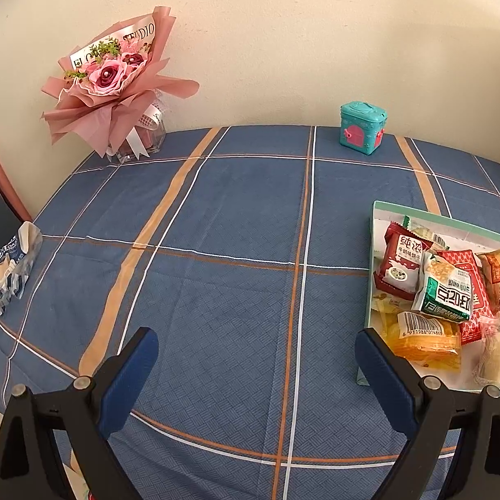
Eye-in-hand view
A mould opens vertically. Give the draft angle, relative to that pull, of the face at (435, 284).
around 84°
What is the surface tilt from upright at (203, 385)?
around 90°
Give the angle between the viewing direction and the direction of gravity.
around 39°
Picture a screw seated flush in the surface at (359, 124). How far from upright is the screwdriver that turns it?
around 87°
